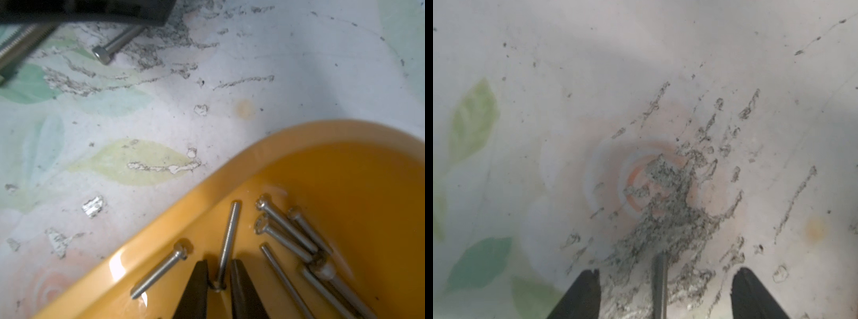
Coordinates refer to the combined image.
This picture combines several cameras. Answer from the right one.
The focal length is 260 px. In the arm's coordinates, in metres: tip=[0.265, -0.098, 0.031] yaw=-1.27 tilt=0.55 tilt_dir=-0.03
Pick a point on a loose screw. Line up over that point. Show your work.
Loose screw: at (659, 294)
Going straight down, the gripper lands at: (655, 246)
Offset right in the image ≈ 0.001 m
Offset up in the image ≈ -0.019 m
Image right, in the arm's axes = (cos(yaw), sin(yaw)) = (cos(-1.27), sin(-1.27)) = (0.296, -0.955)
Image up, in the arm's axes = (-sin(yaw), cos(yaw)) = (0.955, 0.296)
Move = offset right × image right + offset up × image up = 0.001 × (0.296, -0.955) + (-0.019) × (0.955, 0.296) = (-0.018, -0.007) m
New position = tip + move = (0.265, -0.098) + (-0.018, -0.007) = (0.247, -0.105) m
Distance to move = √((-0.018)² + (-0.007)²) = 0.019 m
Lined up to begin with (within 0.02 m)? 0.019 < 0.02, so yes
